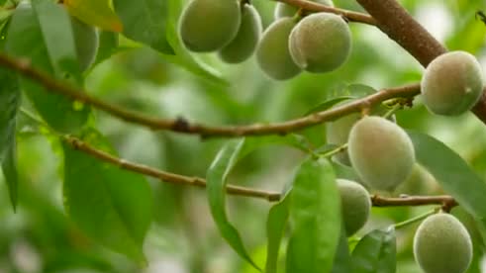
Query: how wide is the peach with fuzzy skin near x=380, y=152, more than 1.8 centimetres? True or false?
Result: True.
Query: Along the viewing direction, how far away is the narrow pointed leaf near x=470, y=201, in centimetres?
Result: 83.1 centimetres.
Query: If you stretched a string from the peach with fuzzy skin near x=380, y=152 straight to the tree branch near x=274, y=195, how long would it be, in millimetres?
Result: 126 millimetres.
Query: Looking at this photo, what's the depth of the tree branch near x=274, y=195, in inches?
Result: 35.7 inches.
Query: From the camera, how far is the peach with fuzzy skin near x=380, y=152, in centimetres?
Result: 79.3 centimetres.
